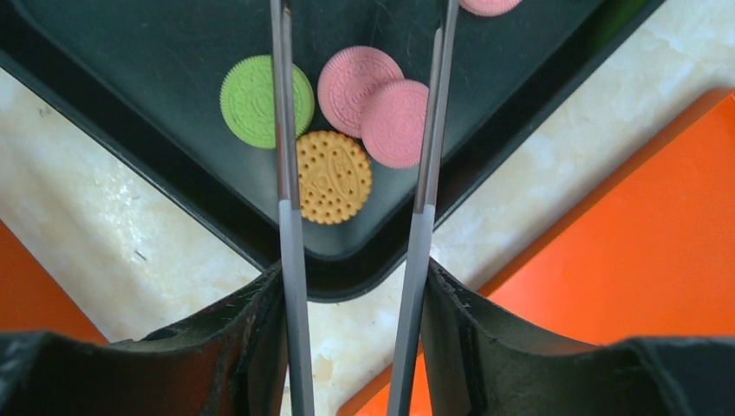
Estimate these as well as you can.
which way to slide the black tray near (x=126, y=61) so it lines up with the gripper, left or right in the photo? Right
The pink cookie near (x=360, y=68) stays where it is. Does the orange cookie near (x=335, y=173) need to move up or down in the image to get there? Up
which way from the orange cookie near (x=335, y=173) is the gripper in the image, left or right? Right
Looking through the camera, how would the pink cookie near (x=360, y=68) have to move, left/right, up/down and forward/back, to end up at the black tray near (x=126, y=61)? Give it in millimetres. Roughly is fine. Left by 114 millimetres; up by 2 millimetres; back by 6 millimetres
